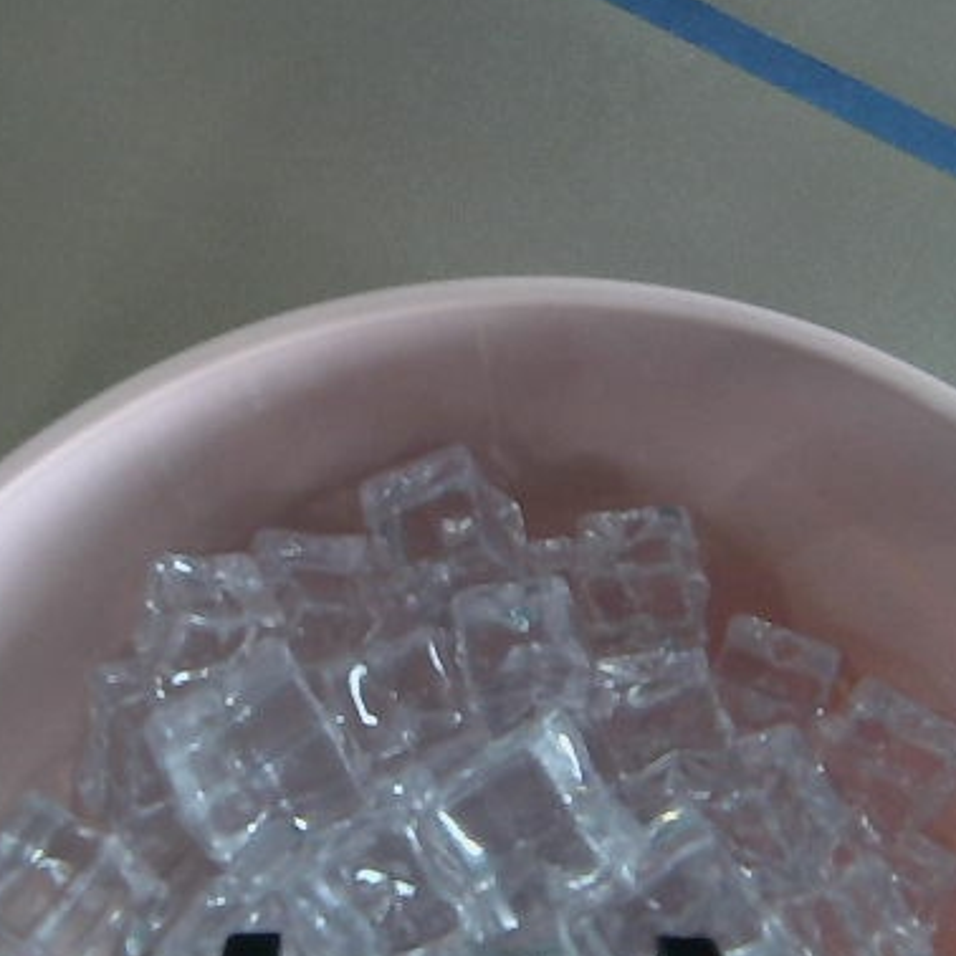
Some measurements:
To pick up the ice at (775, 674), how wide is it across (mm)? 18 millimetres.
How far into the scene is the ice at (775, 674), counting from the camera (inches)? 8 inches.
